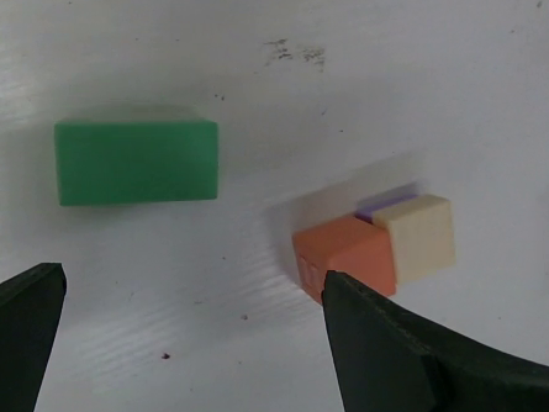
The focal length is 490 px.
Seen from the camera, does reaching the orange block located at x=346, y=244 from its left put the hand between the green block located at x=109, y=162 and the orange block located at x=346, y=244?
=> Yes.
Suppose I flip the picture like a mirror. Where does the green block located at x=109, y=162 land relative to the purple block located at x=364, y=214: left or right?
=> Right.
